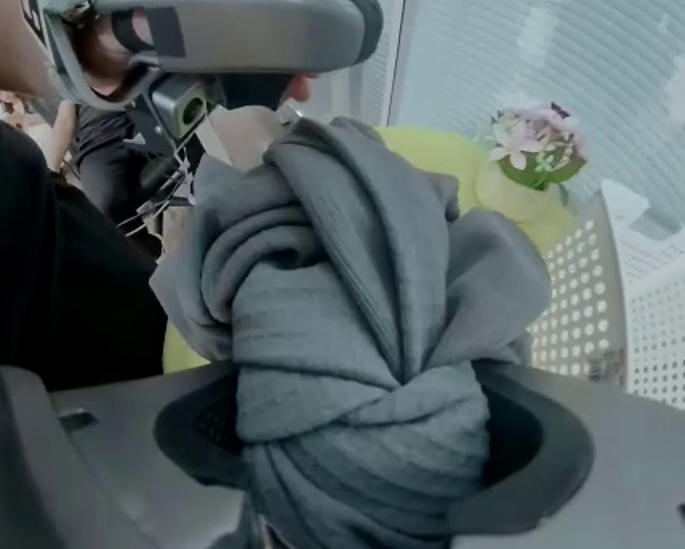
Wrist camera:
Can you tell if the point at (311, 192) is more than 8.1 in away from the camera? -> no
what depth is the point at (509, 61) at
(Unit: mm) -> Roughly 309 mm from the viewpoint.
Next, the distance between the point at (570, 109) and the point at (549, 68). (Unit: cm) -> Close to 9 cm.
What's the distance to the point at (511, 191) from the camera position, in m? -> 0.32 m or so.
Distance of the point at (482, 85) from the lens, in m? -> Roughly 0.40 m.
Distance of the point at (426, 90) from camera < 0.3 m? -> no
